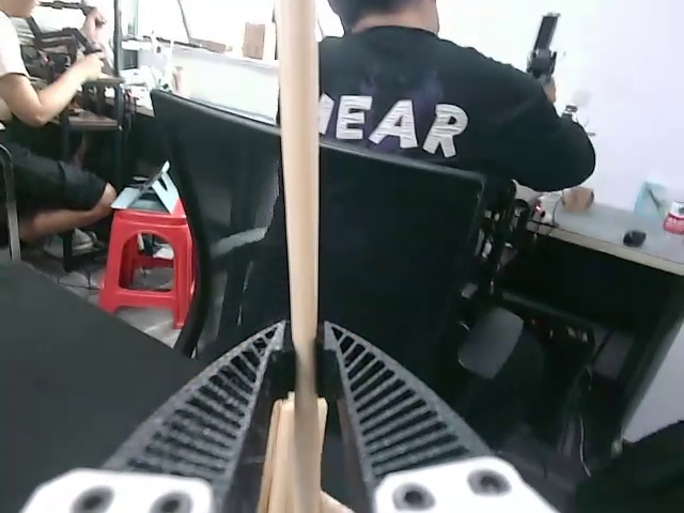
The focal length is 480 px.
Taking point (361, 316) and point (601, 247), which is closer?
point (361, 316)

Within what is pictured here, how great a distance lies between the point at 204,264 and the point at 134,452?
2.088 feet

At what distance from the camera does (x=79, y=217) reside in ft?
5.040

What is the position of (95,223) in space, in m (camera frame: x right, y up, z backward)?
(-0.831, 0.090, -1.689)

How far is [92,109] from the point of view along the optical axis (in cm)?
169.9

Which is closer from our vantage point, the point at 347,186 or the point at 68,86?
the point at 347,186

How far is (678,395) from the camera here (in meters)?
1.442

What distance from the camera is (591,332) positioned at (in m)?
1.395

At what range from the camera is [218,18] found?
202.9cm

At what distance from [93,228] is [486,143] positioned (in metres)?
1.519

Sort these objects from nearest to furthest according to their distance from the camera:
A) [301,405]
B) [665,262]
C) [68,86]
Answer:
[301,405] < [665,262] < [68,86]

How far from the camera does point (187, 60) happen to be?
205.9 centimetres

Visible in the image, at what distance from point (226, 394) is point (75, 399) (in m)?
0.350

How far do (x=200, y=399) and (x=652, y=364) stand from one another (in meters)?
1.682

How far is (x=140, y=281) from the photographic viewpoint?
156.3cm

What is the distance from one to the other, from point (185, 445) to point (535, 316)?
147.8 centimetres

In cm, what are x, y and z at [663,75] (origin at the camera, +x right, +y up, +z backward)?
(105.8, 56.3, -156.4)

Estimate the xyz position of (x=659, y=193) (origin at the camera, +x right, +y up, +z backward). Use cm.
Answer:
(110.3, 19.0, -165.4)

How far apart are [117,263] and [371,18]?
3.571ft

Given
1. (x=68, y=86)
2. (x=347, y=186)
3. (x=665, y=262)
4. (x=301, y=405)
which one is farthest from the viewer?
(x=68, y=86)

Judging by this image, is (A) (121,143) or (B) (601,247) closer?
(B) (601,247)

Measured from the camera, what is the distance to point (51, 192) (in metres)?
1.422

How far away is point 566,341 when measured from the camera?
1.424 m
